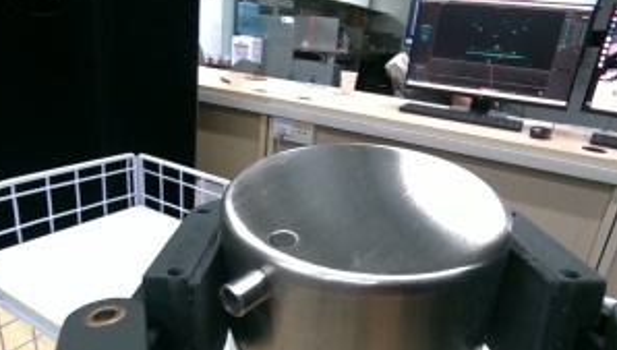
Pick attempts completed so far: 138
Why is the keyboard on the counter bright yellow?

The keyboard isn't yellow; it's black.

If you measured from the camera, would the spot at column 42, row 326 or the spot at column 529, row 96 be closer?

spot at column 42, row 326

Farther one, the spot at column 504, row 5 or the brushed-metal lid at pixel column 363, row 264?

spot at column 504, row 5

Tell me the distance from the camera to the spot at column 593, row 311. Report lengths in centimeters.

6.9

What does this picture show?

A round metal object sits between two dark gripper parts, with a white wire basket beside it and a counter with computer monitors behind.

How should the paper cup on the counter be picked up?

Gently, without squeezing it.

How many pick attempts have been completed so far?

So far, 138 pick attempts have been completed.

